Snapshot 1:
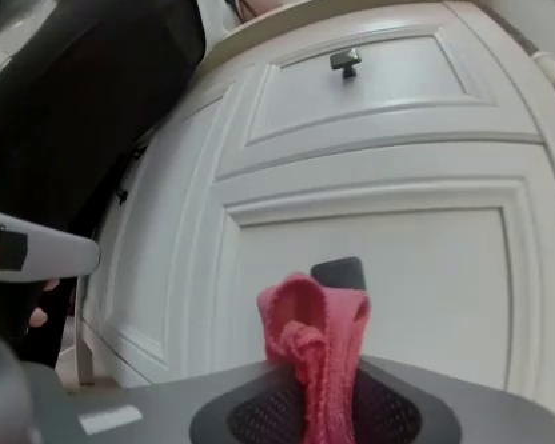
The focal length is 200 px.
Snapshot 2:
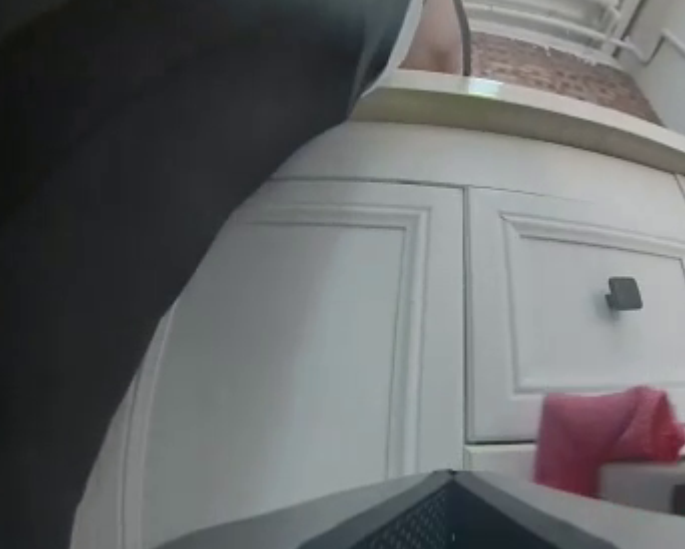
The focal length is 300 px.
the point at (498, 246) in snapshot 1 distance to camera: 68 millimetres
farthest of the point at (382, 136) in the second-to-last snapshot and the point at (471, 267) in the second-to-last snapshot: The point at (382, 136) in the second-to-last snapshot
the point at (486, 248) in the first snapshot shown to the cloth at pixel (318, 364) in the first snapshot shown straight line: 109 millimetres
